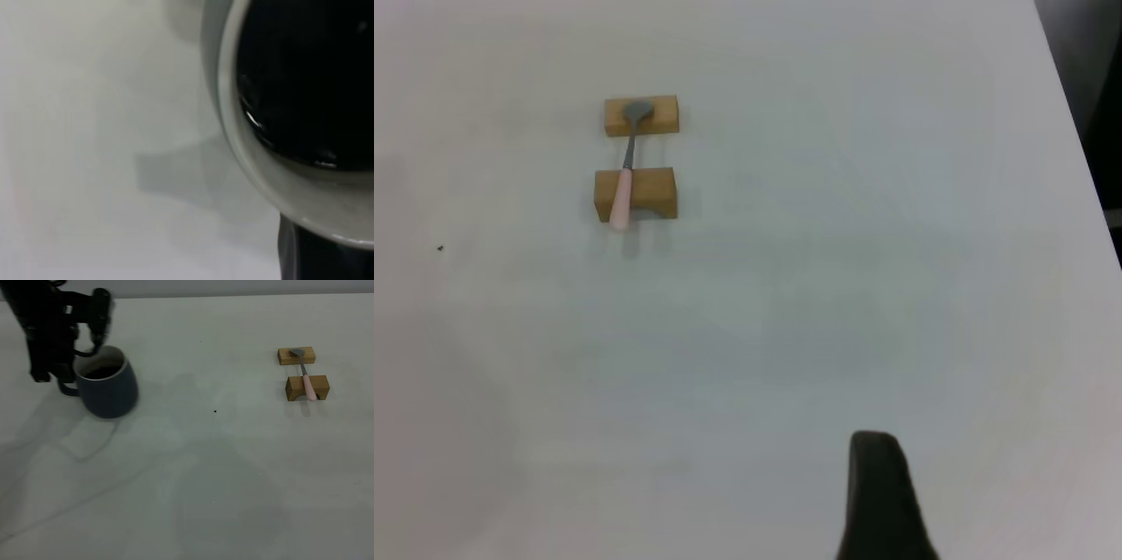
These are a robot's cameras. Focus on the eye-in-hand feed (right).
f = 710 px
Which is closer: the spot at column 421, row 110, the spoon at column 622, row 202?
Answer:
spoon at column 622, row 202
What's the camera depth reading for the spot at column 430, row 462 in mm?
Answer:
469
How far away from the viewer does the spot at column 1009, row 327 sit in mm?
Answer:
512
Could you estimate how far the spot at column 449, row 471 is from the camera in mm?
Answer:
466
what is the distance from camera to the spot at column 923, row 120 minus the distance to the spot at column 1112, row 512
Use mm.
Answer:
163
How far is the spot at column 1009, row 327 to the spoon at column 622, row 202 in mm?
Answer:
296
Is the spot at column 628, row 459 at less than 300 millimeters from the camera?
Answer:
no
